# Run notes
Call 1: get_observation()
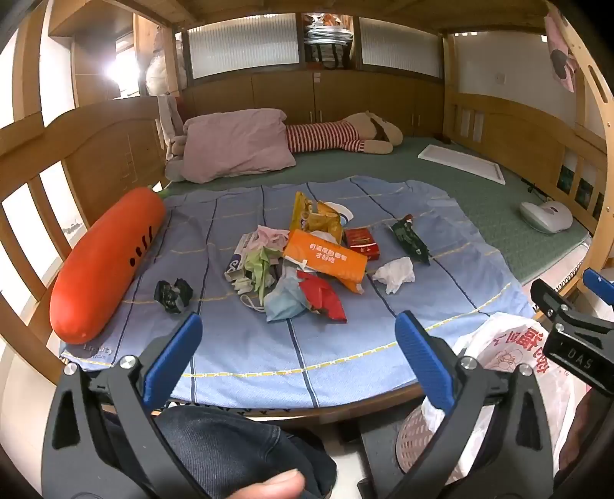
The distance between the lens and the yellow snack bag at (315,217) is 46.0 centimetres.
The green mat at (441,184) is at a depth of 75.9 centimetres.
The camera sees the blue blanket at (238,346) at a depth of 32.6 centimetres.
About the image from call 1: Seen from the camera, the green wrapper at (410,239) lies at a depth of 45.7 centimetres.
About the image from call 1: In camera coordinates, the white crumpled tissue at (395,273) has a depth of 39.4 centimetres.
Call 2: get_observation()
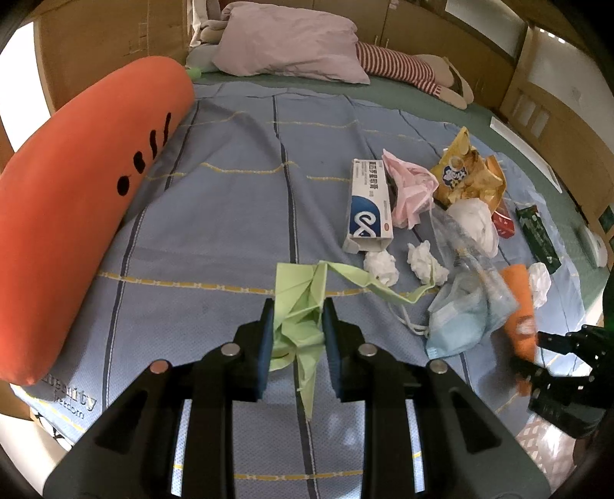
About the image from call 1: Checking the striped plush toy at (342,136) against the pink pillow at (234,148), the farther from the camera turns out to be the striped plush toy.
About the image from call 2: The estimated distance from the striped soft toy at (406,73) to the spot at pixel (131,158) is 103.4 centimetres.
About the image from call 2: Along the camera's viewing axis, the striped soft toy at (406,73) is 70.6 centimetres out.
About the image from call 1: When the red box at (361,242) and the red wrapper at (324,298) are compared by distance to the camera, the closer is the red wrapper.
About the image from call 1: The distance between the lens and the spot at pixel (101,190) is 53.6 centimetres.
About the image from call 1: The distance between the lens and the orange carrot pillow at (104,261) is 34.5 centimetres.
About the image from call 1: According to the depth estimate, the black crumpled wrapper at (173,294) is 36.3 centimetres from the camera.
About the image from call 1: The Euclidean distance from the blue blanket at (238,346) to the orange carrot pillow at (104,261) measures 31.3 centimetres.
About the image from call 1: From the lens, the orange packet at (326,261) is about 37.4 centimetres away.
